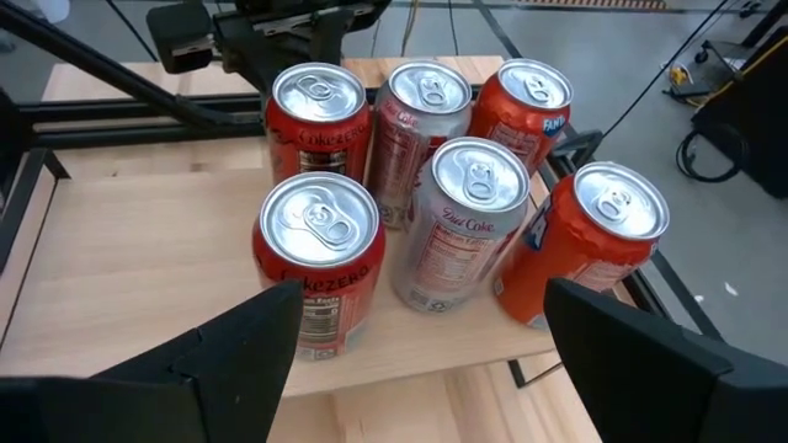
- Which of right or left would make the claim 'the red can at pixel 318,240 isn't on the gripper's ___' the truth, judging by the camera view?
1: right
2: left
- 1
- To swap the red can at pixel 318,240 and the silver can at pixel 466,211, which way should someone at the camera slide the silver can at pixel 466,211, right or left?
1: right
2: left
- 2
